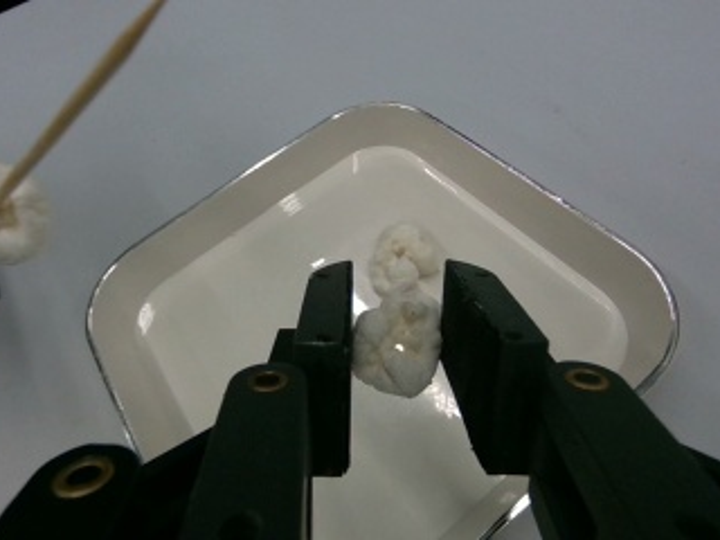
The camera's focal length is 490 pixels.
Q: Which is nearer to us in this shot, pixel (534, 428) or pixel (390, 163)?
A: Pixel (534, 428), it seems.
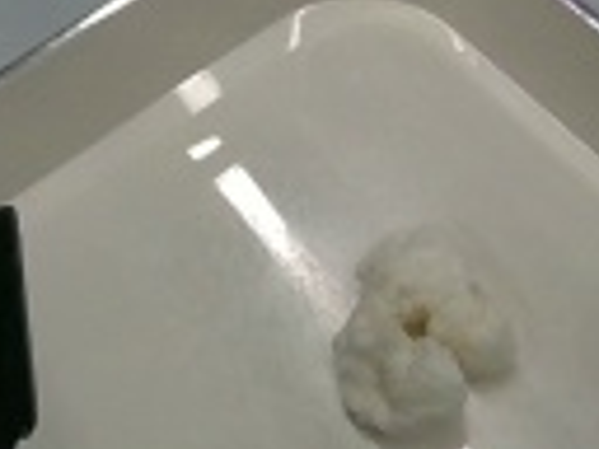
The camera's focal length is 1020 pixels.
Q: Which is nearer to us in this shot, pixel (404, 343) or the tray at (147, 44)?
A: Pixel (404, 343), it seems.
